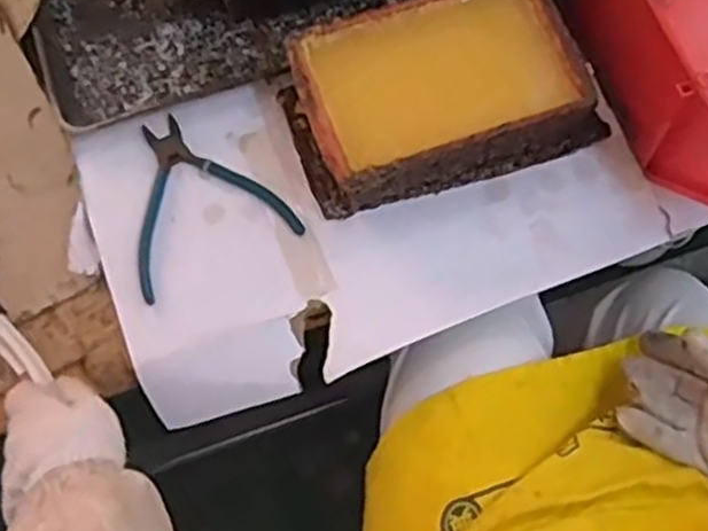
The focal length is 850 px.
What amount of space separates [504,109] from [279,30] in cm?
21.0

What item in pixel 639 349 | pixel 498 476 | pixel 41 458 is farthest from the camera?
pixel 639 349

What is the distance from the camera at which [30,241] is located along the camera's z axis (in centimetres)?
68.1

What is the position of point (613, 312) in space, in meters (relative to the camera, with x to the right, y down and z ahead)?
(0.232, 0.041, 0.754)

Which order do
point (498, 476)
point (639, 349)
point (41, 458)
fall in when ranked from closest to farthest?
1. point (41, 458)
2. point (498, 476)
3. point (639, 349)

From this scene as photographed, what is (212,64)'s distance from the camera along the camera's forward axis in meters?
0.694

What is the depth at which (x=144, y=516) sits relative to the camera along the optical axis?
496 mm

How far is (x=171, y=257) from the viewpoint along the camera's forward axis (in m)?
0.643

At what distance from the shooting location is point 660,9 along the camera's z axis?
0.569 metres

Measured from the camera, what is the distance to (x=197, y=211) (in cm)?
65.3

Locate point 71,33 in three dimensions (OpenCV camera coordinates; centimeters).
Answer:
(-23.3, -19.3, 71.1)

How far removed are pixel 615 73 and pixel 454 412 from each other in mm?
286

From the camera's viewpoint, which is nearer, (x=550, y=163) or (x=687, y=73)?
(x=687, y=73)

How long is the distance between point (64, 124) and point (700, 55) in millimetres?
470

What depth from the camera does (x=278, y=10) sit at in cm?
70.9

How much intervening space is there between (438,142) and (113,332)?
27.9 cm

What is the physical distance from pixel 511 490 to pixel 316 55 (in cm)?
33.8

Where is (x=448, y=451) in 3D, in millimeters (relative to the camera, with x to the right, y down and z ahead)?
(66, 128, 599)

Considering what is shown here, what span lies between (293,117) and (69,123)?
0.174 metres

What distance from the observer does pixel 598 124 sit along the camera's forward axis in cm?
65.6

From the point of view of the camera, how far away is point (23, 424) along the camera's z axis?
1.843ft

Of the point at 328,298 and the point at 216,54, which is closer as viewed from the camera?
the point at 328,298
